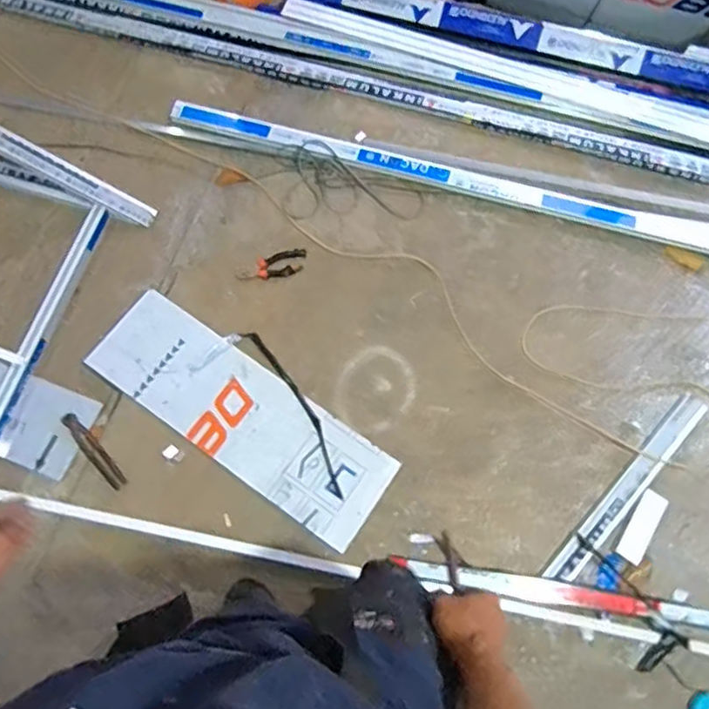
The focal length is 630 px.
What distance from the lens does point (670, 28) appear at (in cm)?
175.4

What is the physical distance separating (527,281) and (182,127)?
1.026 m

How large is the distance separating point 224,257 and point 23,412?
579 mm

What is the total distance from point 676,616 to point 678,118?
1252 millimetres

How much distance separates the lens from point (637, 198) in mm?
1651

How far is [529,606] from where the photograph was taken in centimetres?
131.9

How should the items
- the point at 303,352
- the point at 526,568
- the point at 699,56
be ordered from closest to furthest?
the point at 526,568
the point at 303,352
the point at 699,56

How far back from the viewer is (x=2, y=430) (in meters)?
1.390

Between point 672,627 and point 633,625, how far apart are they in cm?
7.4

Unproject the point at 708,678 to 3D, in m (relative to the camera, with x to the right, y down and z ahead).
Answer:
(0.709, 0.648, 1.276)

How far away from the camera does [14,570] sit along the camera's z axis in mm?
1307

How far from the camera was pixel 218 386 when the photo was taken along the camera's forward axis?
143.5 cm

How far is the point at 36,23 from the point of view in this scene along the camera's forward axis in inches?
69.80

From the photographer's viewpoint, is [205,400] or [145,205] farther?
[145,205]

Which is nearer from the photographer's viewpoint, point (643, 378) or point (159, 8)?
point (643, 378)

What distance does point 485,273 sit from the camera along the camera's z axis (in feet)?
5.254

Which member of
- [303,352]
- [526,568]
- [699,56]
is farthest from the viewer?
[699,56]

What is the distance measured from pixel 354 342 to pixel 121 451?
0.577 m

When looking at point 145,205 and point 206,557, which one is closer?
point 206,557

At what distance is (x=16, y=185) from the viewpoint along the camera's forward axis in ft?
5.091

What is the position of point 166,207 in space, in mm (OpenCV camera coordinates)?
(-494, -387, 1635)

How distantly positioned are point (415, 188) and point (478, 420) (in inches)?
24.96

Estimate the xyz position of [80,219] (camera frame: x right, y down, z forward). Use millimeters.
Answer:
(-693, -344, 1575)
